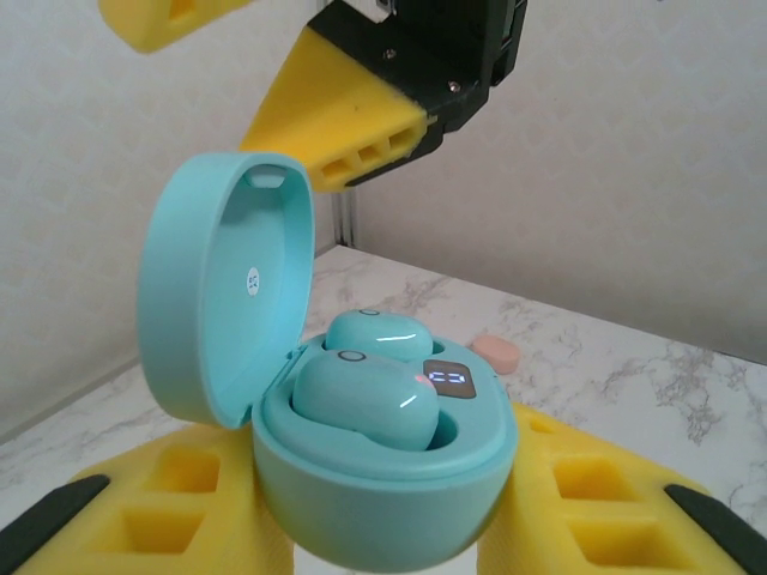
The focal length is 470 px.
[request] Find the charging case at 228,258 in the image. Is the seated teal earbud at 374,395 to the right or left of it?
[reply] right
[request] The seated teal earbud stays where it is. Does the charging case at 228,258 need to move up or down in the image to get there?
[reply] down
[request] Toward the white sticker: must the seated teal earbud shift left or right in the frame?
[reply] left
